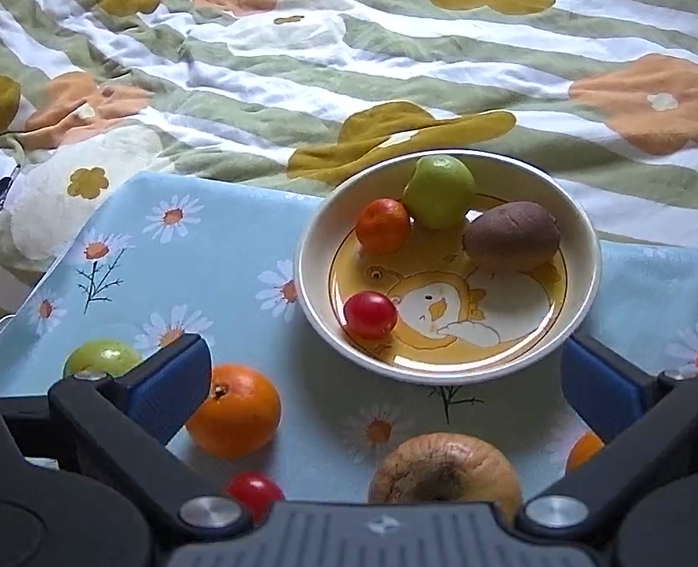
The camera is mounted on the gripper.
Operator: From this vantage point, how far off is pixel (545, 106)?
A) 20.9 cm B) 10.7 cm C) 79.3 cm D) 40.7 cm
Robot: C) 79.3 cm
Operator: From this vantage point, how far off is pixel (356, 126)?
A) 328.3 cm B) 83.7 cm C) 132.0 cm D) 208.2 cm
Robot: B) 83.7 cm
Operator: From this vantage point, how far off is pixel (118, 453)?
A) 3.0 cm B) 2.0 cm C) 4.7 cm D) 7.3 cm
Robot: D) 7.3 cm
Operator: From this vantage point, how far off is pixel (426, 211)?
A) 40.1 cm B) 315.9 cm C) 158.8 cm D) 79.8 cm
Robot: A) 40.1 cm
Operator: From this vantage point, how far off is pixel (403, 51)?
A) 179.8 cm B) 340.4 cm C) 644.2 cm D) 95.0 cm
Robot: D) 95.0 cm
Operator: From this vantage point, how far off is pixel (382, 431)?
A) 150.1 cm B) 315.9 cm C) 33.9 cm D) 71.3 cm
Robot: C) 33.9 cm
